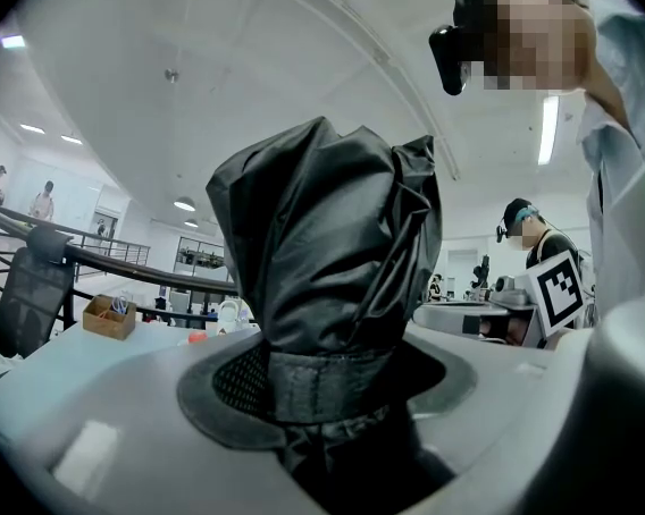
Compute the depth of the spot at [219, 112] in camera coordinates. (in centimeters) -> Roughly 210.5 centimeters
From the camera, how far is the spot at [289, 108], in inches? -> Roughly 84.3 inches
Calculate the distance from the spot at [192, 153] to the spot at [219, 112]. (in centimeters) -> Roughly 147.3 centimeters
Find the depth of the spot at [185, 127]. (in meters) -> Roughly 2.251 meters
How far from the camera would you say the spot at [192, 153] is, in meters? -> Roughly 2.962 meters
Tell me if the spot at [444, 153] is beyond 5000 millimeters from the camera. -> No
